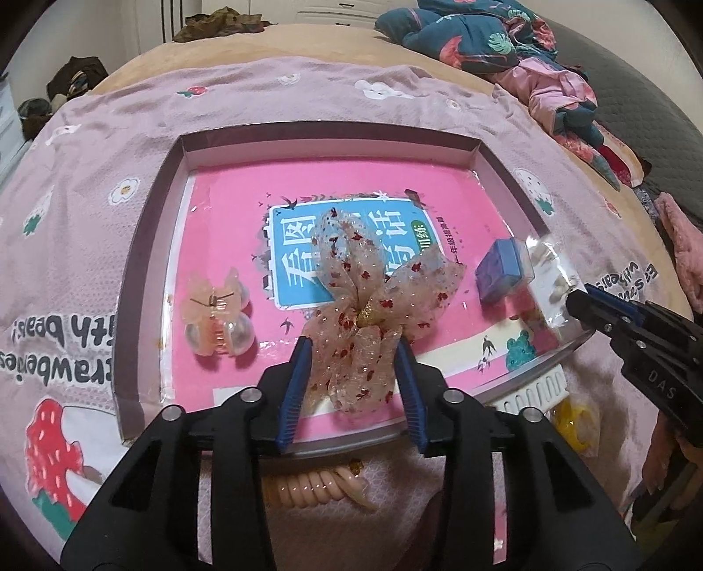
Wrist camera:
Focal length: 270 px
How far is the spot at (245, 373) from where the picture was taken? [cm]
~13.3 centimeters.
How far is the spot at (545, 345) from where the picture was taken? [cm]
~17.3 centimeters.
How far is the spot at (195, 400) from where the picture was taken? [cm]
~11.9 centimeters.
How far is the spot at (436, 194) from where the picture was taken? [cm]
~23.3 centimeters.
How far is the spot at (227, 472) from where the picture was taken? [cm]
~4.5 centimeters.
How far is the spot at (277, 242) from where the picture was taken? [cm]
~17.6 centimeters.
